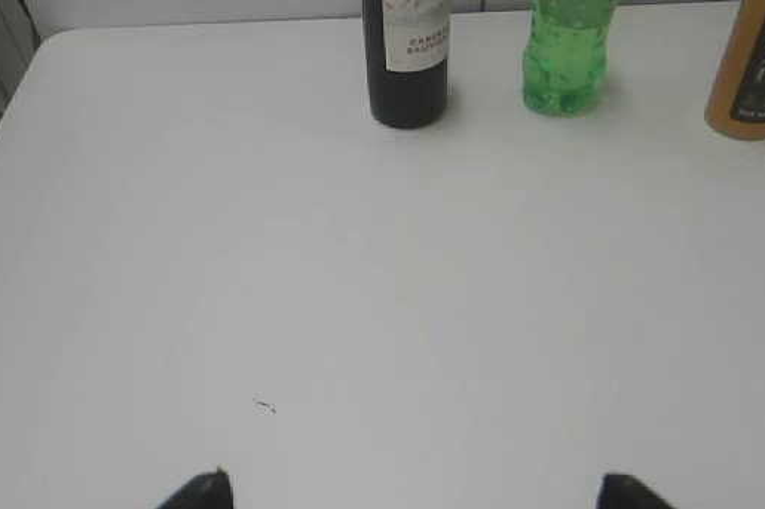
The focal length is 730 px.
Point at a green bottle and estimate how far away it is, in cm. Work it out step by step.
Position in the image: (565, 55)
Edge pixels: (526, 49), (605, 61)
Size in pixels = √((605 - 526)² + (61 - 49)²) = 80 px
True size ≈ 5.5 cm
Depth = focal length · true size / size in pixels = 730 · 5.5 / 80 = 50.2 cm
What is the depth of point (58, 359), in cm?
39.7
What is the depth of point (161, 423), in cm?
37.2
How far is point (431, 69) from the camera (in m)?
0.490
